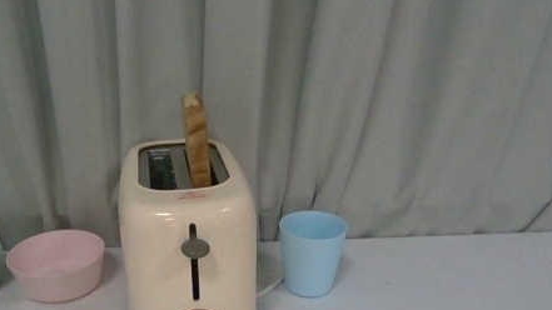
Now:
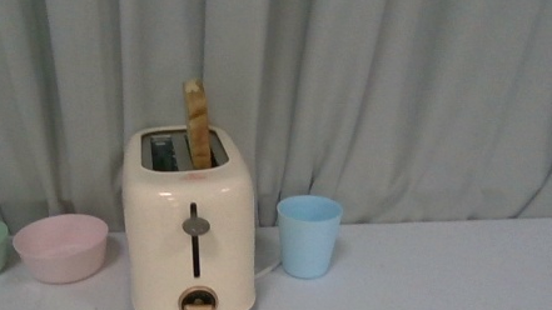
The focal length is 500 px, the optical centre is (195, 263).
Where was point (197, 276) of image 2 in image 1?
[196, 299]
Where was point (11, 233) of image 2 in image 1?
[5, 249]
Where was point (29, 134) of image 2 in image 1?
[23, 148]
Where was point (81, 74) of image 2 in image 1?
[77, 86]
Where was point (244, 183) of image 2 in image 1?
[245, 201]
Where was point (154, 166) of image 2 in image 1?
[152, 184]
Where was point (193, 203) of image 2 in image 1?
[192, 223]
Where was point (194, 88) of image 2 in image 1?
[193, 102]
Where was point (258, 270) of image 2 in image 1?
[260, 289]
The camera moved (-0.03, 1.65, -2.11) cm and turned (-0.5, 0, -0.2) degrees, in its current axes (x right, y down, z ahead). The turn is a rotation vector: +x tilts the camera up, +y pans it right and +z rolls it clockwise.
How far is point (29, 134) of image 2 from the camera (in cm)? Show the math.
Match in image 1: (23, 148)
Lens distortion: small
Corrected for the turn = (23, 148) rotated by (0.5, 0, 0.2) degrees = (23, 143)
Disparity in y = 143 - 134 = 9 px, too small to triangulate
Depth ~ 64.4 cm
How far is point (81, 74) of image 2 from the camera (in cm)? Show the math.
Match in image 1: (77, 86)
Lens distortion: small
Corrected for the turn = (77, 86) rotated by (0.5, 0, 0.2) degrees = (77, 81)
Disparity in y = 81 - 74 = 7 px, too small to triangulate
Depth ~ 59.9 cm
